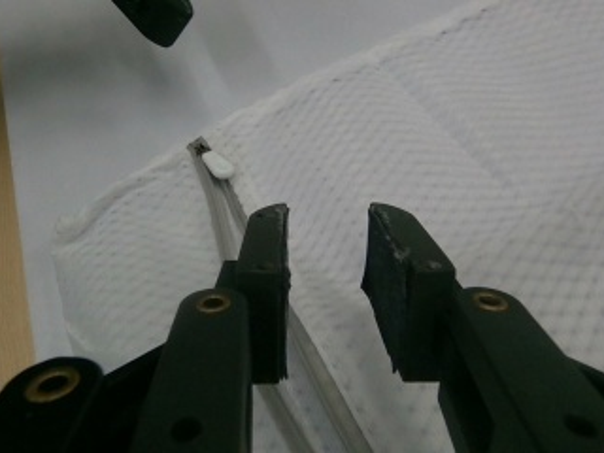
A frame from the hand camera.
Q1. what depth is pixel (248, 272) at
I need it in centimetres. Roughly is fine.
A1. roughly 8 centimetres

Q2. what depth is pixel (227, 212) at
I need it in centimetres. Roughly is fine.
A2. roughly 20 centimetres

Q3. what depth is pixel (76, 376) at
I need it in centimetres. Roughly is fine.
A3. roughly 6 centimetres

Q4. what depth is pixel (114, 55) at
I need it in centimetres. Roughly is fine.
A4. roughly 29 centimetres

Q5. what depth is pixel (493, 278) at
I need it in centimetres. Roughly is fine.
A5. roughly 16 centimetres

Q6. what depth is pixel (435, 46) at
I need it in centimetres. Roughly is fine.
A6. roughly 23 centimetres

